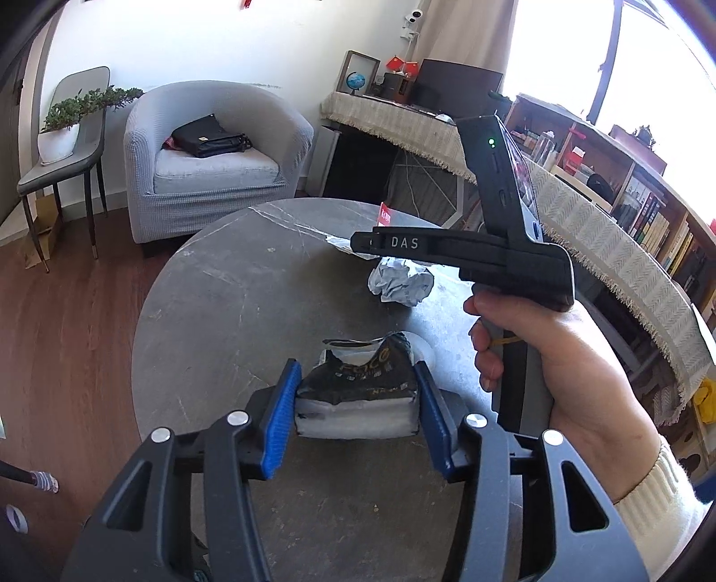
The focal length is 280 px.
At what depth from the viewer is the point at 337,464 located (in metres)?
0.13

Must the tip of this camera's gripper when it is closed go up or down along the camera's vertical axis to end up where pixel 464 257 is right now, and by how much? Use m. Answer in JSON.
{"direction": "up", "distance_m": 0.054}

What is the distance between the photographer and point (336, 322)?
211mm

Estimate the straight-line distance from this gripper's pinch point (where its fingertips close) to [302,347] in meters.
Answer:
0.06

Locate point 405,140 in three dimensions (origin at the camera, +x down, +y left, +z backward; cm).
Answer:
(-67.8, -21.8, -104.8)

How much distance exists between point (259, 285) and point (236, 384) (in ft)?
0.30

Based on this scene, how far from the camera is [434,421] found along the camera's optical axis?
0.271 ft

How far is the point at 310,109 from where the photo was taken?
135.3cm

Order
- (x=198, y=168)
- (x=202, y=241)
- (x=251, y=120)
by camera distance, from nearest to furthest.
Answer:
(x=202, y=241)
(x=198, y=168)
(x=251, y=120)

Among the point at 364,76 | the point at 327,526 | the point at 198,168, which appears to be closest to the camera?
the point at 327,526

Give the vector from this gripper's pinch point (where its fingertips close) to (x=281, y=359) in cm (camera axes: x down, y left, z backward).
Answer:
(0.6, 4.8, -4.1)

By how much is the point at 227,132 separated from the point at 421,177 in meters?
1.12

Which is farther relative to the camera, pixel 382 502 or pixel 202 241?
pixel 202 241

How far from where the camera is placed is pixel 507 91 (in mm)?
938

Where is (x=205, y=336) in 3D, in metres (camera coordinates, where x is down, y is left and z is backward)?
(0.027, 0.100, -0.164)

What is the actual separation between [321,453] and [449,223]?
129.0cm

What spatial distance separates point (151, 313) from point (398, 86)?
1804 mm

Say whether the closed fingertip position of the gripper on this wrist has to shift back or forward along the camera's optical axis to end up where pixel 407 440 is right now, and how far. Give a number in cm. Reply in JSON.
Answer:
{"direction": "forward", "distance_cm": 2.1}

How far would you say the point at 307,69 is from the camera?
1147 millimetres

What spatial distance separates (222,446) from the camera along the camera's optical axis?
0.06 m

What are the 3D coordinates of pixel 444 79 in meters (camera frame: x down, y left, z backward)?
(-1.262, -0.517, -1.162)

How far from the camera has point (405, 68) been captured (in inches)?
51.56

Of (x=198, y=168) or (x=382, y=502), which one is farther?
(x=198, y=168)

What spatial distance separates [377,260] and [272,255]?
11.2 centimetres

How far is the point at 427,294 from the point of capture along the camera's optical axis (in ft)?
0.74

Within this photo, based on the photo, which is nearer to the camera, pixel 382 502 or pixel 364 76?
pixel 382 502

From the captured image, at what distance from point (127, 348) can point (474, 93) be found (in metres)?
1.83
